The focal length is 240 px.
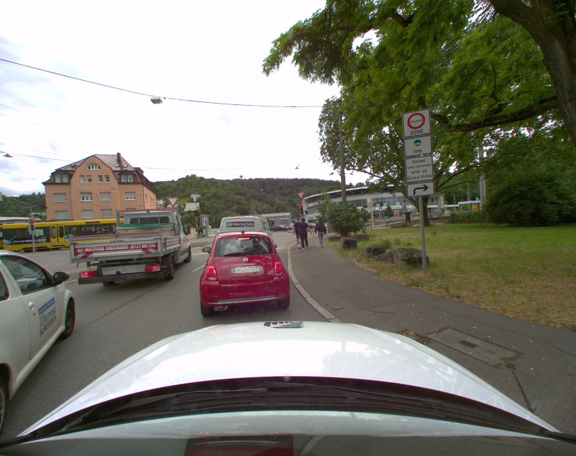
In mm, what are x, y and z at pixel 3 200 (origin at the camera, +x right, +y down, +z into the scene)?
(-27571, -2649, 22483)

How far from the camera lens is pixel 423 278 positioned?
18.3 ft

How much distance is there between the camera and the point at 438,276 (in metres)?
5.68

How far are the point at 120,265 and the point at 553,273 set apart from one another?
33.9 feet

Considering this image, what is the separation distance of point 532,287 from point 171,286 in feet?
26.0

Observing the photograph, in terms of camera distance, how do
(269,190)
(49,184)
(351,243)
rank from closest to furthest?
(351,243), (269,190), (49,184)

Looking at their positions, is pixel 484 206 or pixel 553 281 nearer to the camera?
pixel 553 281

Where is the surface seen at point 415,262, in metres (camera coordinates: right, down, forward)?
(3.43, 0.91, 6.61)

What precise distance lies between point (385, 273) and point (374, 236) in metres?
12.3

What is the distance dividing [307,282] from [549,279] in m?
4.76

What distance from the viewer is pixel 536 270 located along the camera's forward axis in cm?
535

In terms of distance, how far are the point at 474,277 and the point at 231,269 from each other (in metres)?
5.19

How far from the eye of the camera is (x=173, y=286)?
6495mm

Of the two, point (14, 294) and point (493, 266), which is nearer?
point (14, 294)

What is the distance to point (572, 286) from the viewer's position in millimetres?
4316

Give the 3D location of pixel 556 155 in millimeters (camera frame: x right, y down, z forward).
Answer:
(19823, -5237, 18538)

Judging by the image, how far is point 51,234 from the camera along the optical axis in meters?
27.4

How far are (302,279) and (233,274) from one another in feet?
9.58

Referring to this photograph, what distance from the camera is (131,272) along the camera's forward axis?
639cm

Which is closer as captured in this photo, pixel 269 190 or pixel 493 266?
pixel 493 266

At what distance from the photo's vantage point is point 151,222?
8663mm

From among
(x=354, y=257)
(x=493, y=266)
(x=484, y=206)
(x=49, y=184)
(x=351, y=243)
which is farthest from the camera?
(x=49, y=184)

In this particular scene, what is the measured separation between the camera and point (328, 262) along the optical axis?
29.2ft
